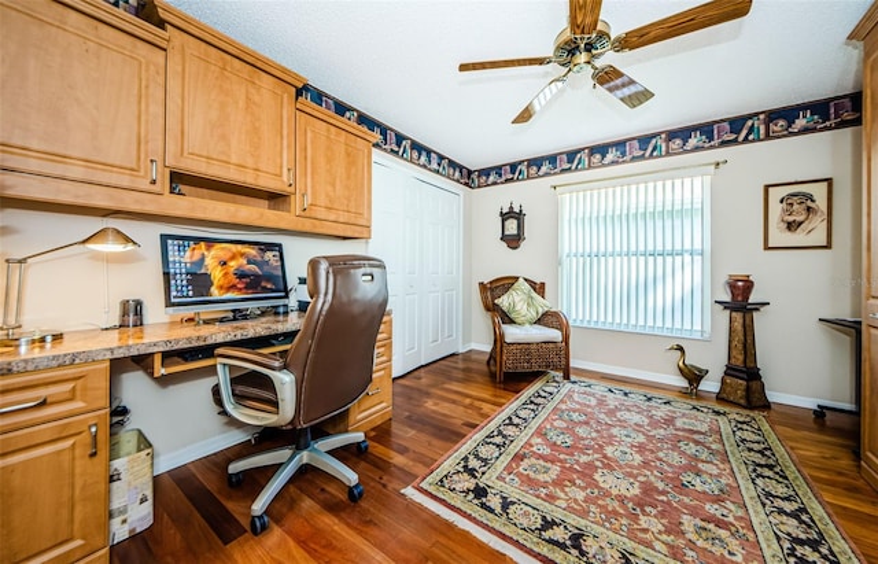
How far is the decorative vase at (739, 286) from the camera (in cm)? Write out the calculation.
Opposite edges: (739, 274), (739, 302)
True size ≈ 24.1 cm
Size in the image = 302 - 274 = 28 px
Focal length ≈ 320 px
Depth = focal length · true size / size in the image = 320 · 24.1 / 28 = 275.4 cm
